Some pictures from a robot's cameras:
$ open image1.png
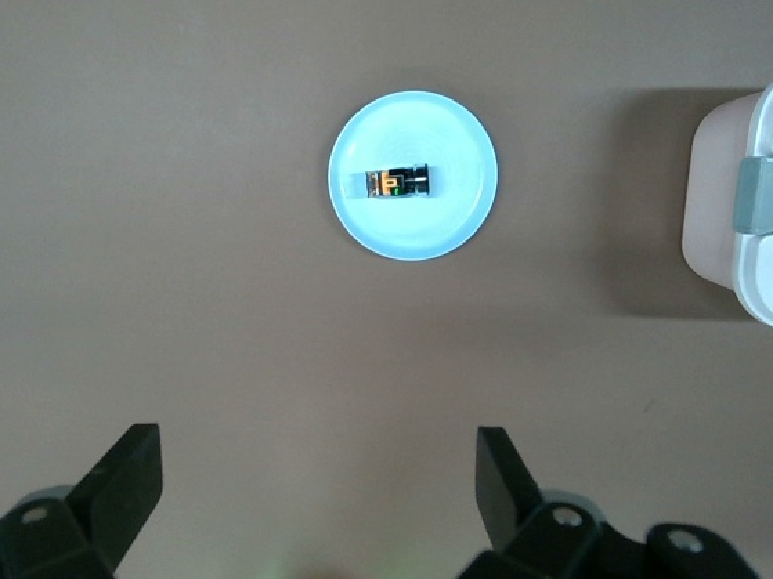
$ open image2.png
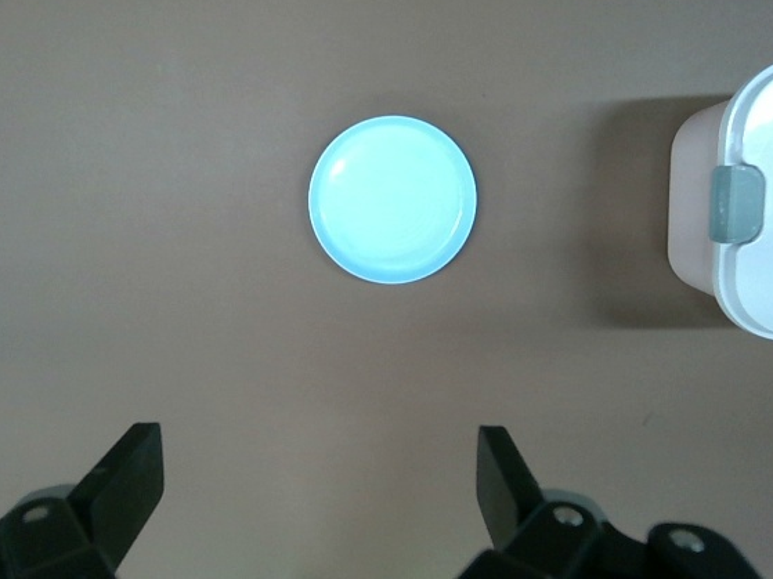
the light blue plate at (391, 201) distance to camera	60.8 centimetres
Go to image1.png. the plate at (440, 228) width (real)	18.9 centimetres
